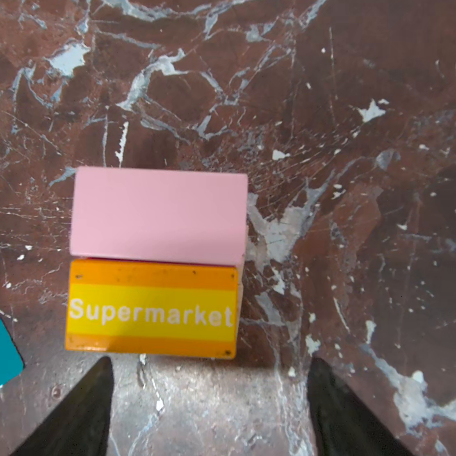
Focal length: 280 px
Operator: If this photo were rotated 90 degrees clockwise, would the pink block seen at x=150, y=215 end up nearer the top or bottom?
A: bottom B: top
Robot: B
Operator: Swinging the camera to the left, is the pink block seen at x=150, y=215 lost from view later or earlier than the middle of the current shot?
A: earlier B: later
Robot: B
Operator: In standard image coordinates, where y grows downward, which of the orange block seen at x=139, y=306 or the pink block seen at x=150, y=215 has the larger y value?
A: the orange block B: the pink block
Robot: A
